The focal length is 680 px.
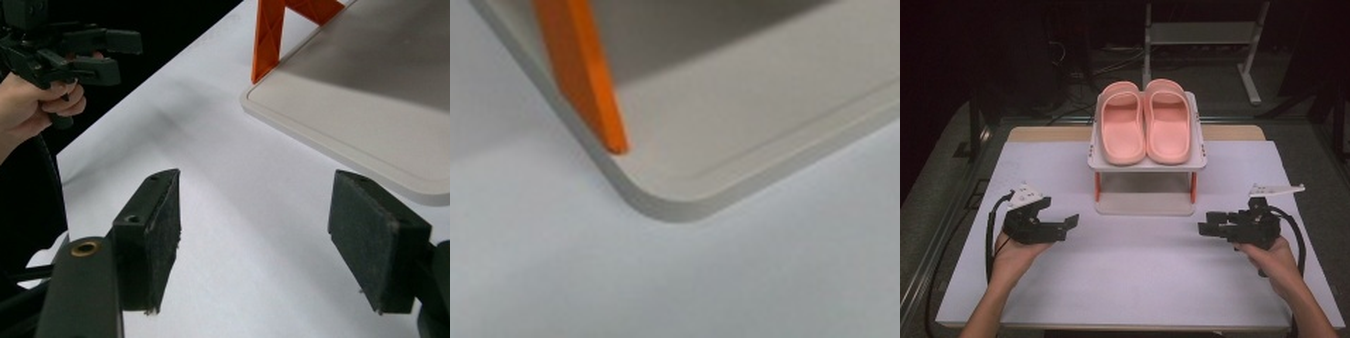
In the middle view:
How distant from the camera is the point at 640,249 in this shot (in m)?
0.224

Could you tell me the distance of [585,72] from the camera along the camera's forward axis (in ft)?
0.736

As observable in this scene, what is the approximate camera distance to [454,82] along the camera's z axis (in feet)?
0.860

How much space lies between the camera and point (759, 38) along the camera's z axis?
29.1 centimetres

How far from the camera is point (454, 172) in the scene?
23.4cm

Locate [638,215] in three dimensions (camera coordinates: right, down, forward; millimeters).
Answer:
(-13, 16, 233)

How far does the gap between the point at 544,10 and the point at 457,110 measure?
5.4 centimetres

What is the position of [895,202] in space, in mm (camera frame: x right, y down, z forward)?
(80, 13, 253)

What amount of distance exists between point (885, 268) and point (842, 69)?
91 mm

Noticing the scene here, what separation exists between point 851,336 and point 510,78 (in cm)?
15.9

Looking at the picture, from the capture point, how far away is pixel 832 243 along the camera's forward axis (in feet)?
0.779

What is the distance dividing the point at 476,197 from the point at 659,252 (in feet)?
0.216

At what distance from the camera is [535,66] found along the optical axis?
26.1 cm

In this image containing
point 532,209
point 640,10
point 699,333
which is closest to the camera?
point 699,333

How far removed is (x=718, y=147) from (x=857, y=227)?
0.057 metres

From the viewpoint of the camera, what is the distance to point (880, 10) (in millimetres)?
315

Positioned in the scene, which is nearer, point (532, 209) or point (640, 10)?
point (532, 209)

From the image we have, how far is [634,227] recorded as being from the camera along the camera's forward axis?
0.751ft

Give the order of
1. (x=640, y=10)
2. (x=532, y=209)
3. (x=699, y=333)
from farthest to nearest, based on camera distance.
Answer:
(x=640, y=10)
(x=532, y=209)
(x=699, y=333)

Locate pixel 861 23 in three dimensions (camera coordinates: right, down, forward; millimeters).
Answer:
(83, -65, 308)

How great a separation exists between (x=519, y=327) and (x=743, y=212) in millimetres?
88

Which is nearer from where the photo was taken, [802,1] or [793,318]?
[793,318]

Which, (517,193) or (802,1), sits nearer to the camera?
(517,193)
